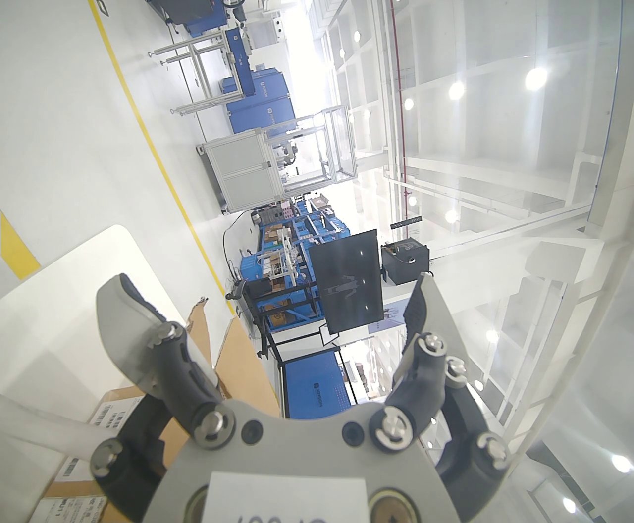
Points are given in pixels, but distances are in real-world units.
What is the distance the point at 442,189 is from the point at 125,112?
6096 millimetres

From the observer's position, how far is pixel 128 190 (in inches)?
56.00

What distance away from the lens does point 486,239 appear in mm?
4073

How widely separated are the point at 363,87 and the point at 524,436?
10.160m

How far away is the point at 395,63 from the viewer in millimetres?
5903

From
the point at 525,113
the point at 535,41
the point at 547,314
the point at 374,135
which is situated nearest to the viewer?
the point at 535,41

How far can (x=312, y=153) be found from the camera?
5.182m

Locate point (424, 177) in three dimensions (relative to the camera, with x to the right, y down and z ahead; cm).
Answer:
(321.2, -234.4, 616.2)

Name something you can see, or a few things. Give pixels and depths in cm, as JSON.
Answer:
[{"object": "labelled carton", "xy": [113, 411], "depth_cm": 27.9}]

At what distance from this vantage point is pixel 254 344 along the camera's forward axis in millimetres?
3163

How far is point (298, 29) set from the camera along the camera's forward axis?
7220 millimetres

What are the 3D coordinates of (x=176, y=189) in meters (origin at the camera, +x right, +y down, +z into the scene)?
(-1.142, -0.686, 2.099)

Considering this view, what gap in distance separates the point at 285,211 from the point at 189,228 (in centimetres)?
460.9

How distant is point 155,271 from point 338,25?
9645 millimetres

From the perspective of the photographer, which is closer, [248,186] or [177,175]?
[177,175]

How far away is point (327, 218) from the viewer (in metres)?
5.855

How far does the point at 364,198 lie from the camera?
790.1 cm

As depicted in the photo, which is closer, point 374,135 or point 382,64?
point 382,64
